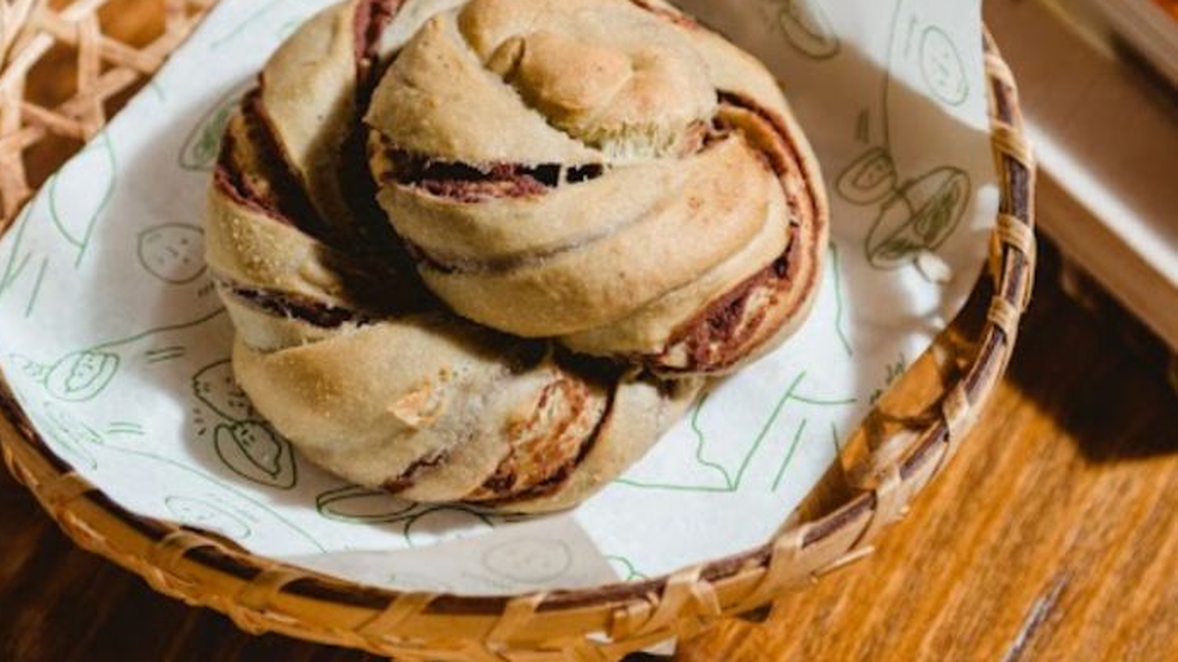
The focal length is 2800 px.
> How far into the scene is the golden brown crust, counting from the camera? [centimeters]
47.0 centimetres
